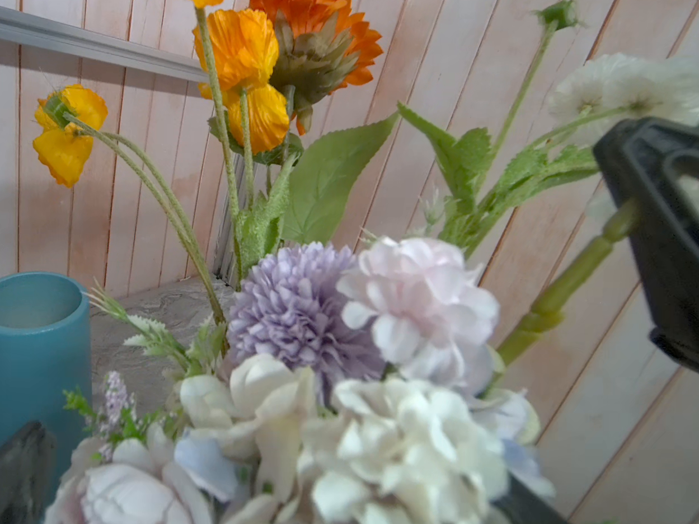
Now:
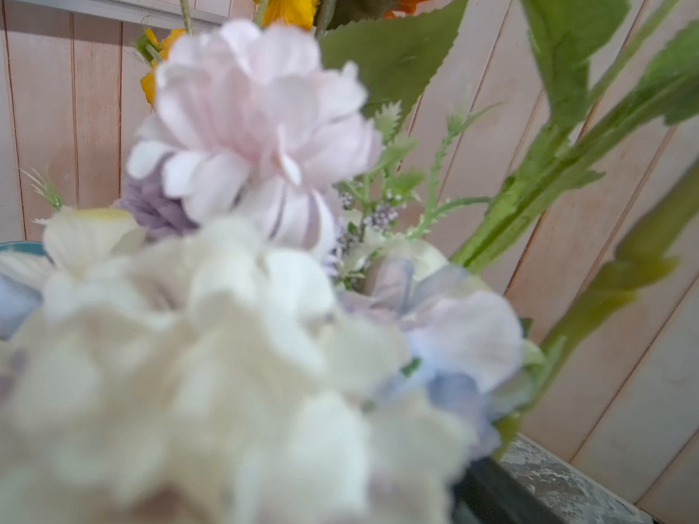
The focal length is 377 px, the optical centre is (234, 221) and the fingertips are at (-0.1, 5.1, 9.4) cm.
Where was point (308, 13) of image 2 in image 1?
[282, 114]
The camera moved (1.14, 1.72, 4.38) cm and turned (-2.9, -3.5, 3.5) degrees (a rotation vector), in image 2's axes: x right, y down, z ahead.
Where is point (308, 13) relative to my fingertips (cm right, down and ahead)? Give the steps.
Same point in image 1: (282, 114)
Lens distortion: small
Without the rotation = (282, 114) rotated by (2.9, 3.5, -3.5) degrees = (299, 88)
Disparity in y = 88 − 13 = 75 px
Pixels from centre = 88 − 221 = -133 px
Depth = (focal length × move down − pixels from centre × move ahead) / disparity = (377 × 1.72 − (-133) × 4.38) / 75 = (648.44 − (-582.54)) / 75 = 1230.98 / 75 = 16.4 cm
Right of the camera ≈ 3.3 cm
Down from the camera ≈ -8.5 cm
Offset = (right, down, depth) − fingertips = (3.3, -8.5, 16.4) − (-0.1, 5.1, 9.4) = (3.4, -13.6, 7.0) cm
Would closing now pinch that exact spot? no
